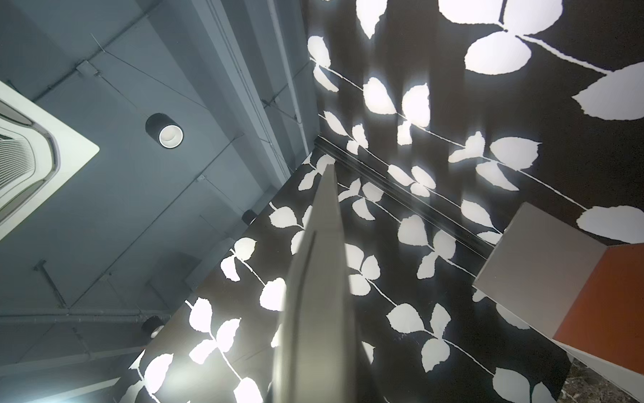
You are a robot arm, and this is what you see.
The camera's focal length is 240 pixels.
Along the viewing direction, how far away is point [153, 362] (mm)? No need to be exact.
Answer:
about 709 millimeters
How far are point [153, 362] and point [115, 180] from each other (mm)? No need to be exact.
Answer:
about 1973 millimeters
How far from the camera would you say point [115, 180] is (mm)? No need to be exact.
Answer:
about 2081 millimeters
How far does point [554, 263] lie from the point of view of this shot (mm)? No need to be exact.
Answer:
about 344 millimeters
